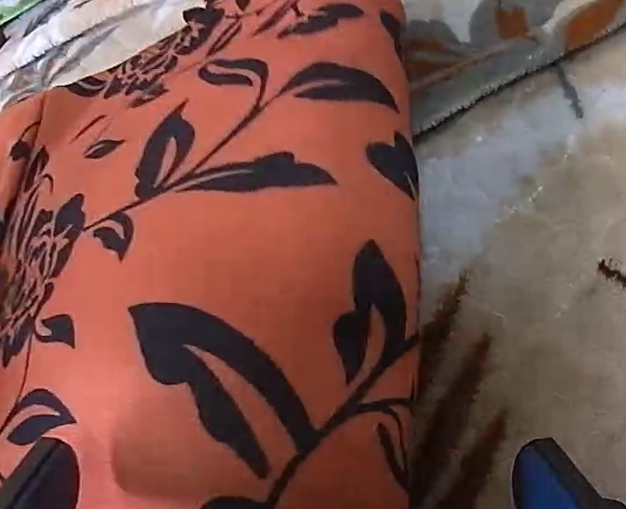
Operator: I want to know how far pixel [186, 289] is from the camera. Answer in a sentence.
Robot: Along the camera's viewing axis, pixel [186, 289] is 12.0 cm out.
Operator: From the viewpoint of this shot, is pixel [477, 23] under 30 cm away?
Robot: yes
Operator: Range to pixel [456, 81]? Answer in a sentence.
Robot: Pixel [456, 81] is at a depth of 19.7 cm.
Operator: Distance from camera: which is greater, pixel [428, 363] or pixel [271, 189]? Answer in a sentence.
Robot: For pixel [428, 363] versus pixel [271, 189], the deeper object is pixel [428, 363].
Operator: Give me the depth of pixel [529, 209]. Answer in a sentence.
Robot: In this image, the depth of pixel [529, 209] is roughly 16.4 cm.
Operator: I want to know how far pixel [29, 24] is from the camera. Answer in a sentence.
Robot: The z-distance from the camera to pixel [29, 24] is 51.0 cm.
